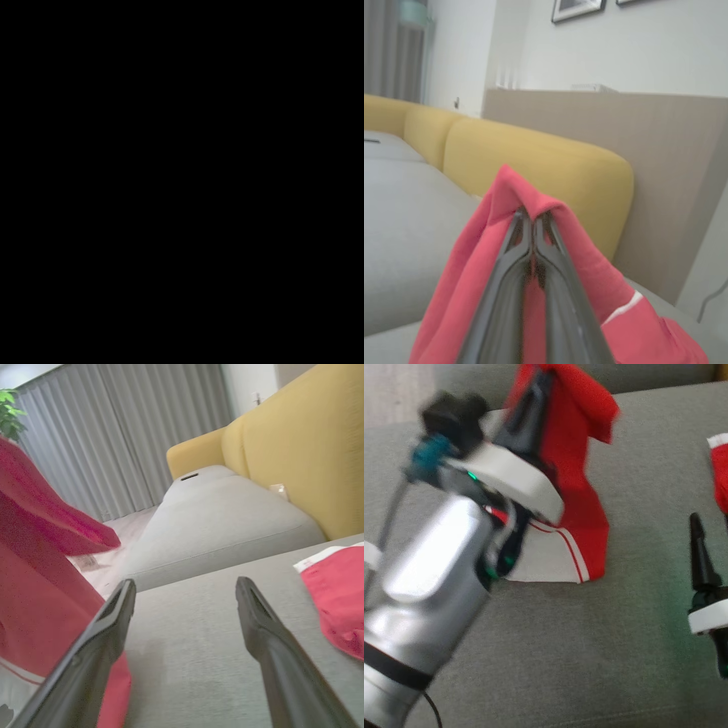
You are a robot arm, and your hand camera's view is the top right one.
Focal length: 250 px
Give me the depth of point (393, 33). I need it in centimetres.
290

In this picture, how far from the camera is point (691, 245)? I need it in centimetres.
86

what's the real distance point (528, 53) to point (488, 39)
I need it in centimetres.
30

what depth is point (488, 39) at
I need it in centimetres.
175

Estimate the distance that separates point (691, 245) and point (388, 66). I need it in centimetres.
362

